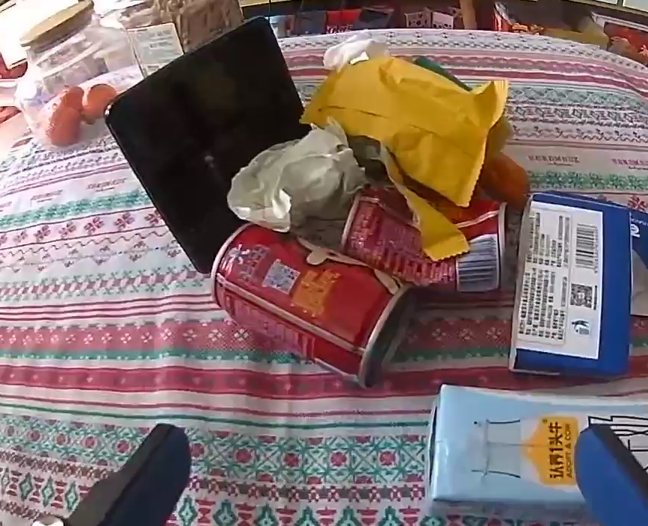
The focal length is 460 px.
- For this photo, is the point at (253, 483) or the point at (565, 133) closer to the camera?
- the point at (253, 483)
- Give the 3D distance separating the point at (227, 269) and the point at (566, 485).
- 0.171 metres
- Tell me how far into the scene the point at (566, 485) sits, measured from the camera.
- 0.134 metres
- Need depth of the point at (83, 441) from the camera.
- 0.206 metres
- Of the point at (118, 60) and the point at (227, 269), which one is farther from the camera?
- the point at (118, 60)
